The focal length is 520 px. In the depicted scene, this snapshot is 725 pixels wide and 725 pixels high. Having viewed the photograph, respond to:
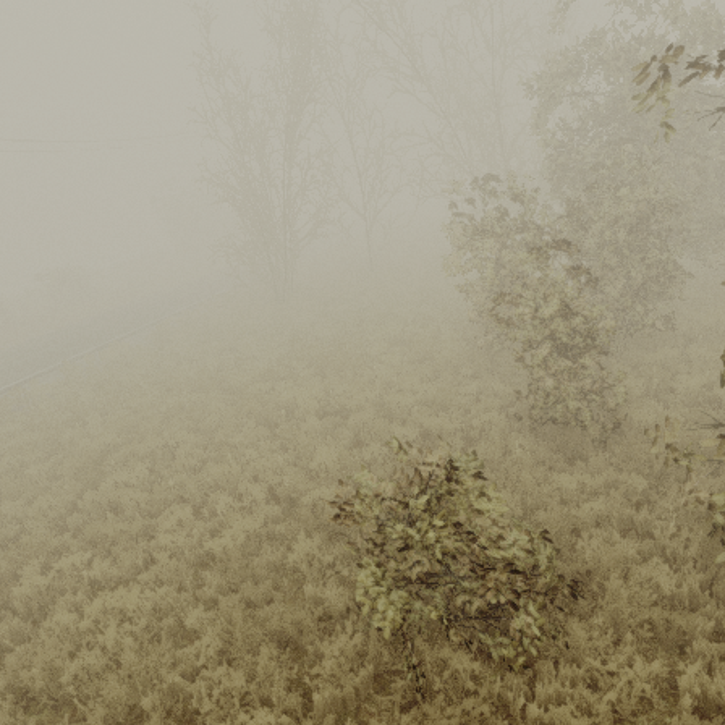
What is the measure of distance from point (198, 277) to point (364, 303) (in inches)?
850

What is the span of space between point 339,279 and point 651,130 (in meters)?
14.4

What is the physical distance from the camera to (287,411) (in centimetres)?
1227

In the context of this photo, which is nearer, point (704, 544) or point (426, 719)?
point (426, 719)

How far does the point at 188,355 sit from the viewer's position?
17381 mm

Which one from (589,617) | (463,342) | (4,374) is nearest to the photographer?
(589,617)

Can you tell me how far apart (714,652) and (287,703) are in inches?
157

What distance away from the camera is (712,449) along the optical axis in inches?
309

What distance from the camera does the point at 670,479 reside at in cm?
741

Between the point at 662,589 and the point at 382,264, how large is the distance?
938 inches

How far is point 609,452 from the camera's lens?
8.25 metres

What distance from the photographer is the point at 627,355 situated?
11.5 meters

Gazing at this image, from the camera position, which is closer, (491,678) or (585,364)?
(491,678)

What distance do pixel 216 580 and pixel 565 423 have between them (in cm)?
583

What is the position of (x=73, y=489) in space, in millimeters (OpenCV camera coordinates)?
(-5649, 2484, 9530)

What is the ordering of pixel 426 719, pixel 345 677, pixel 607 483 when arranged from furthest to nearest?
1. pixel 607 483
2. pixel 345 677
3. pixel 426 719

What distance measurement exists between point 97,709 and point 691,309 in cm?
1424

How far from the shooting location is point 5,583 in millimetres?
7328

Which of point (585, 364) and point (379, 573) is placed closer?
point (379, 573)

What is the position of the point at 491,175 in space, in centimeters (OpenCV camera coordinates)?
(292, -428, 1264)

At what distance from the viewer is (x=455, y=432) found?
9.92m
